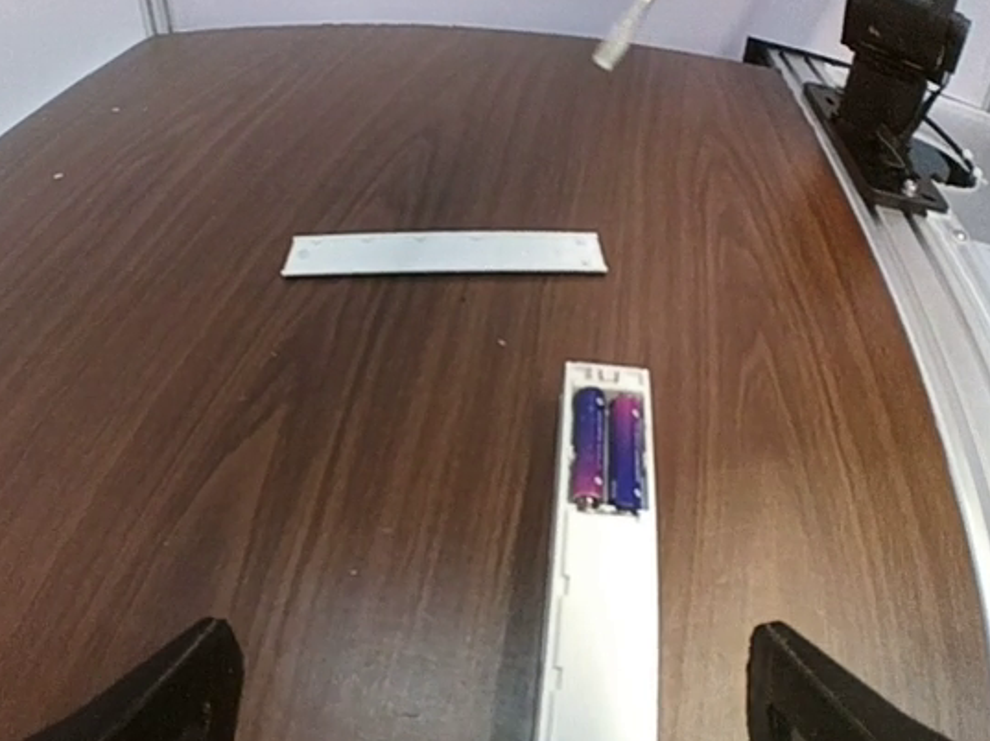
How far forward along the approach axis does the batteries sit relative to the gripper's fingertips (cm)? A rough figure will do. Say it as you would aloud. ten centimetres
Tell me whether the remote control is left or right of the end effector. right
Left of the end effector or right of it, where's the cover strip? left
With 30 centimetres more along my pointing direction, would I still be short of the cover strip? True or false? false
